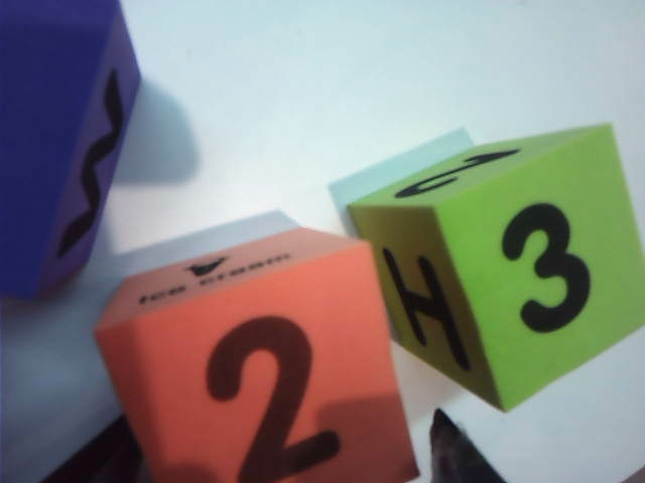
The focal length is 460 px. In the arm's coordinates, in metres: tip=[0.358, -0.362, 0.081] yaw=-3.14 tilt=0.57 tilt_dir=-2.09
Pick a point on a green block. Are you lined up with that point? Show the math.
Green block: at (504, 283)
Going straight down, the gripper lands at: (286, 425)
Error right in the picture ~ 0.044 m
Error up in the picture ~ 0.030 m
Picture right, in the arm's axes = (cos(yaw), sin(yaw)) = (cos(-3.14), sin(-3.14)) = (-1.000, -0.002)
Picture up, in the arm's axes = (-sin(yaw), cos(yaw)) = (0.002, -1.000)
Move = error right * picture right + error up * picture up = 0.044 * (-1.000, -0.002) + 0.030 * (0.002, -1.000) = (-0.044, -0.030) m
Goal = tip + move = (0.358, -0.362) + (-0.044, -0.030) = (0.314, -0.392) m
Length of the move = sqrt((-0.044)**2 + (-0.030)**2) = 0.053 m
Lined up (within 0.02 m)? 0.053 >= 0.02, so no
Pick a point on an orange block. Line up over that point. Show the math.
Orange block: at (257, 373)
Going straight down, the gripper lands at: (286, 425)
Error right in the picture ~ -0.008 m
Error up in the picture ~ 0.015 m
Picture right, in the arm's axes = (cos(yaw), sin(yaw)) = (cos(-3.14), sin(-3.14)) = (-1.000, -0.002)
Picture up, in the arm's axes = (-sin(yaw), cos(yaw)) = (0.002, -1.000)
Move = error right * picture right + error up * picture up = -0.008 * (-1.000, -0.002) + 0.015 * (0.002, -1.000) = (0.008, -0.015) m
Goal = tip + move = (0.358, -0.362) + (0.008, -0.015) = (0.366, -0.377) m
Length of the move = sqrt(0.008**2 + (-0.015)**2) = 0.017 m
Already lined up (within 0.02 m)? 0.017 < 0.02, so yes
